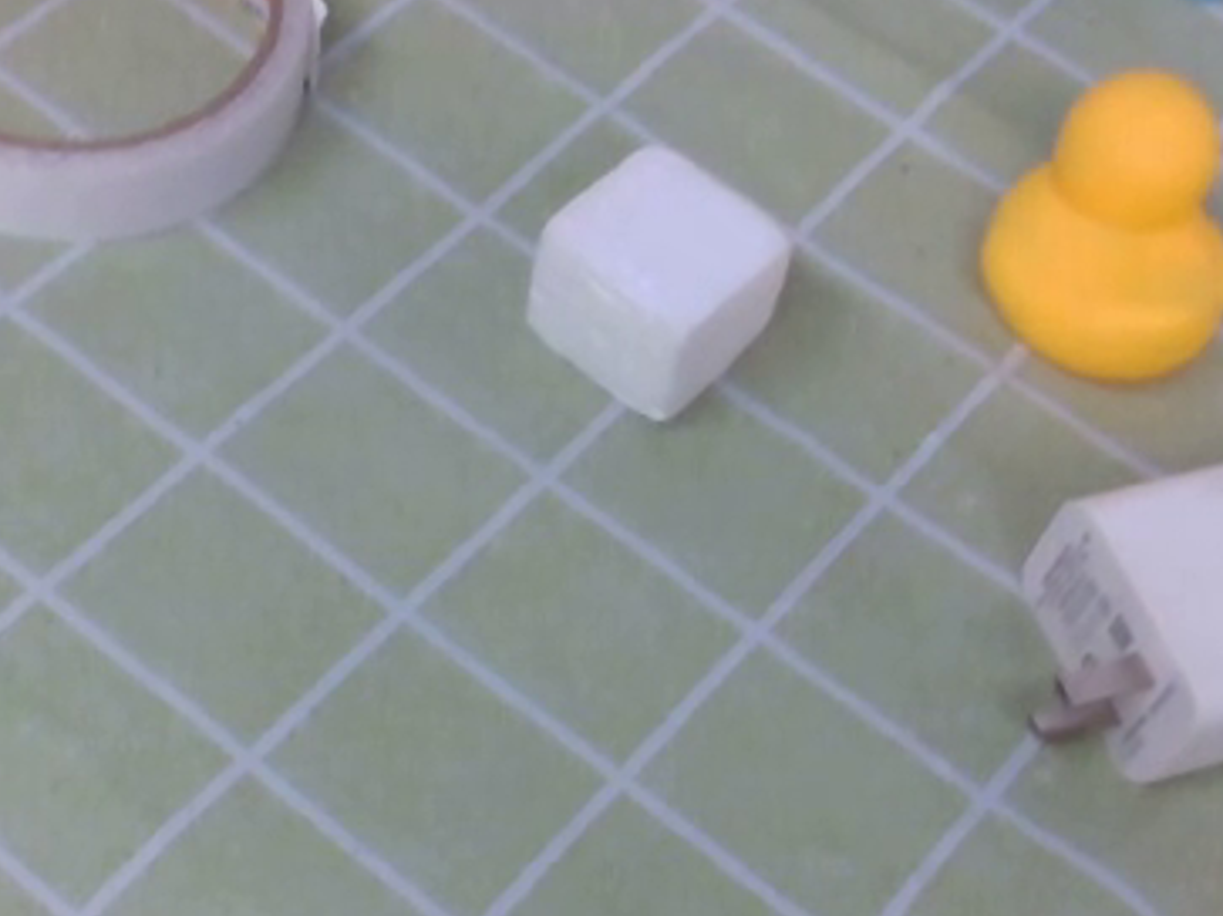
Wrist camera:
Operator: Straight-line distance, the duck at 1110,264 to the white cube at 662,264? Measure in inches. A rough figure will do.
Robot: ~3 in.
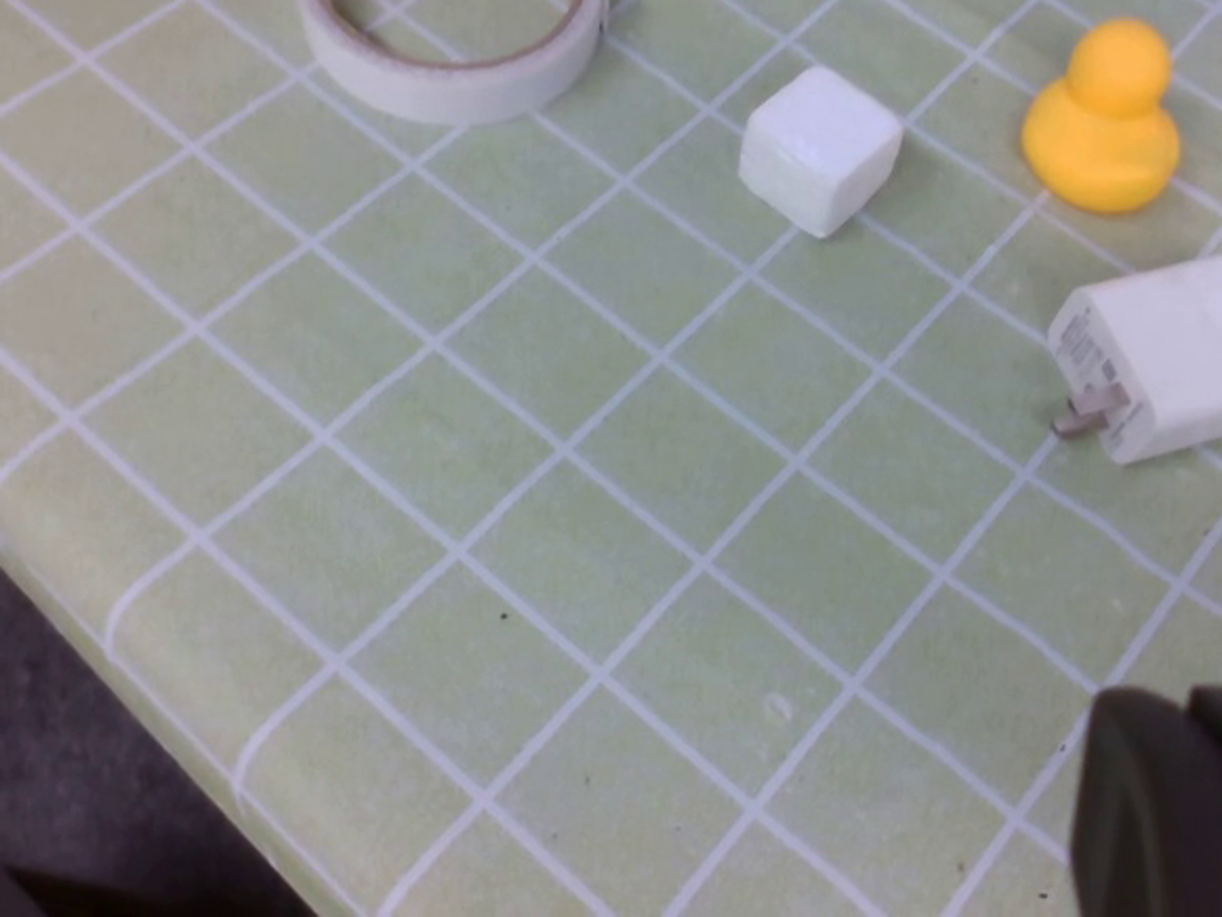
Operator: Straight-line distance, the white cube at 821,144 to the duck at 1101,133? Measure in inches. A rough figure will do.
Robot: ~3 in.
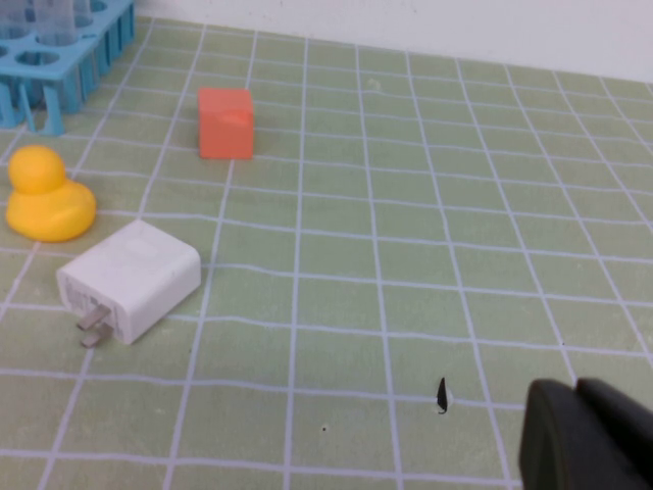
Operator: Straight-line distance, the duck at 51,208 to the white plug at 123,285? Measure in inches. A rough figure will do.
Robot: ~3 in.
